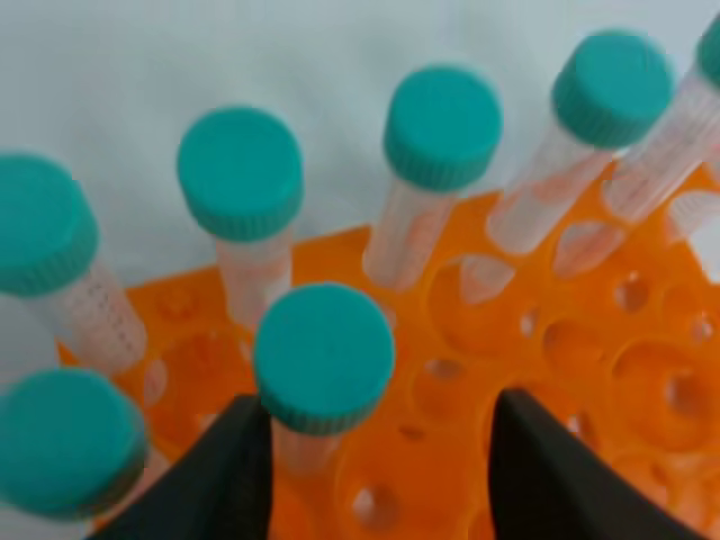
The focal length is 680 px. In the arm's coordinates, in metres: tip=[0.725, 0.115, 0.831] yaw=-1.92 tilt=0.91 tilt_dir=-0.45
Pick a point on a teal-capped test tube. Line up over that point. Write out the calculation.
Teal-capped test tube: pixel (322, 353)
Going straight down, the gripper lands at: (336, 521)
Error right in the picture ≈ -0.015 m
Error up in the picture ≈ 0.000 m
Picture right, in the arm's axes = (cos(yaw), sin(yaw)) = (cos(-1.92), sin(-1.92)) = (-0.342, -0.940)
Picture up, in the arm's axes = (-sin(yaw), cos(yaw)) = (0.940, -0.342)
Move = error right × picture right + error up × picture up = -0.015 × (-0.342, -0.940) + 0.000 × (0.940, -0.342) = (0.005, 0.014) m
Goal = tip + move = (0.725, 0.115) + (0.005, 0.014) = (0.730, 0.129) m
Distance to move = √(0.005² + 0.014²) = 0.015 m
Lined up already (within 0.02 m)? 0.015 < 0.02, so yes
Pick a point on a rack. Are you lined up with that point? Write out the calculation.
Rack: pixel (563, 339)
Going straight down, the gripper lands at: (336, 521)
Error right in the picture ≈ 0.055 m
Error up in the picture ≈ 0.038 m
Picture right, in the arm's axes = (cos(yaw), sin(yaw)) = (cos(-1.92), sin(-1.92)) = (-0.342, -0.940)
Picture up, in the arm's axes = (-sin(yaw), cos(yaw)) = (0.940, -0.342)
Move = error right × picture right + error up × picture up = 0.055 × (-0.342, -0.940) + 0.038 × (0.940, -0.342) = (0.017, -0.065) m
Goal = tip + move = (0.725, 0.115) + (0.017, -0.065) = (0.742, 0.050) m
Distance to move = √(0.017² + (-0.065)²) = 0.067 m
Lined up (within 0.02 m)? 0.067 ≥ 0.02, so no
